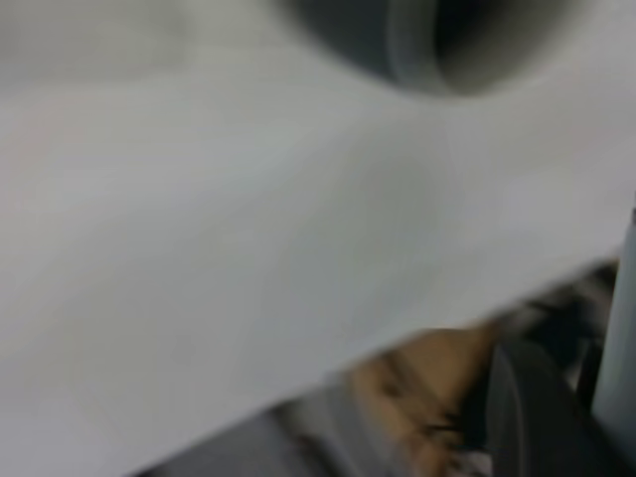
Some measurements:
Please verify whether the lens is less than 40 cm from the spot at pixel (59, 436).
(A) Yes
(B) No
A
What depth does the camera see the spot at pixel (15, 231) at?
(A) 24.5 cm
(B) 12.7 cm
A
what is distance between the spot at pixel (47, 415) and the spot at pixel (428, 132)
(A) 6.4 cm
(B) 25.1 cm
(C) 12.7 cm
B
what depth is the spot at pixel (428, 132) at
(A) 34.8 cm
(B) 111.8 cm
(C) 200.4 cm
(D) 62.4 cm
A
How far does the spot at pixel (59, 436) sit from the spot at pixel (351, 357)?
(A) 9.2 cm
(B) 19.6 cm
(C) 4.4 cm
B
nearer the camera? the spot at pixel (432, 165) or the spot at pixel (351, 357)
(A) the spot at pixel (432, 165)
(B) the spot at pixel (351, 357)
A
